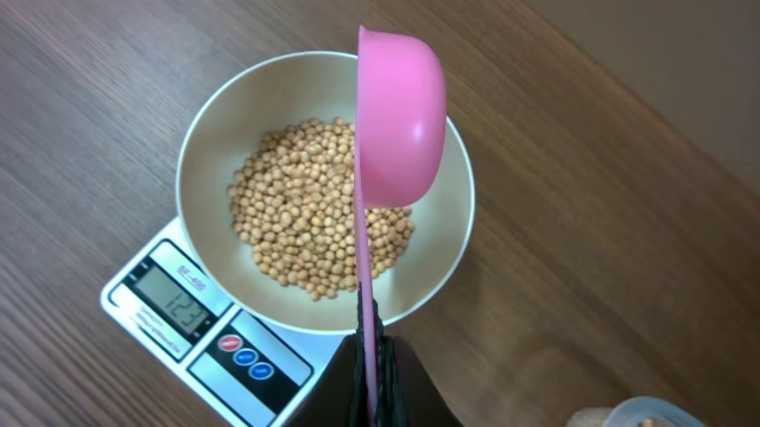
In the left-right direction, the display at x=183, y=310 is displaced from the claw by 13.3 centimetres to the left.
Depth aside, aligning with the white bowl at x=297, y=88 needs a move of 5.3 centimetres to the left and 4.1 centimetres up.
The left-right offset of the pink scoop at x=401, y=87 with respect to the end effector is 0.8 centimetres to the right.
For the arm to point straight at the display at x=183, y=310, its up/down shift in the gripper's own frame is 9.8 centimetres down.
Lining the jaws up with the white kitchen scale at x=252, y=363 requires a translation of 8.5 centimetres to the left and 13.1 centimetres down.
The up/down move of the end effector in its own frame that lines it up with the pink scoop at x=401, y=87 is 5.8 centimetres up.
